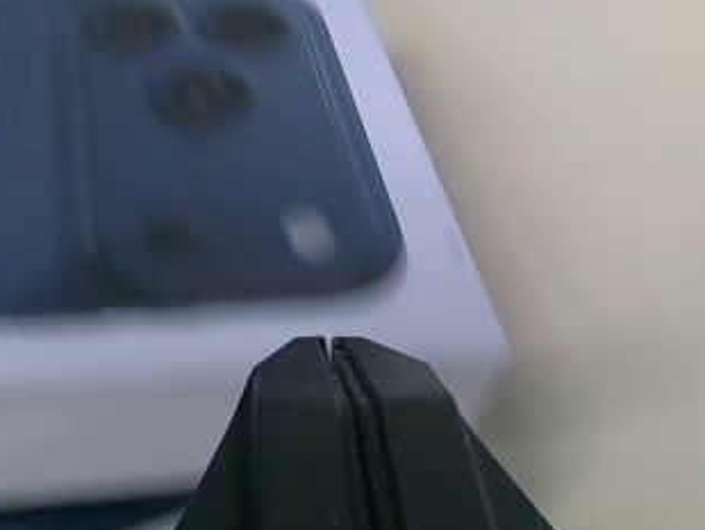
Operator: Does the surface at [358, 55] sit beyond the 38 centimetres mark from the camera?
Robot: No.
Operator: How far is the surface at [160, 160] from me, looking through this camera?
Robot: 13.1 centimetres.
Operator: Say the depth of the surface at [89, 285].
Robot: 11.3 centimetres.
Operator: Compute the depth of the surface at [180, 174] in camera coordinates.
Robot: 13.0 centimetres.
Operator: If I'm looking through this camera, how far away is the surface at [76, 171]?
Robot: 12.4 centimetres.
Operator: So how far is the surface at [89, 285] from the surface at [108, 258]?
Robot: 0.5 centimetres.
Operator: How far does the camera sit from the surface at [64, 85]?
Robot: 13.4 centimetres.
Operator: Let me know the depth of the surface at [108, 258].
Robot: 11.6 centimetres.
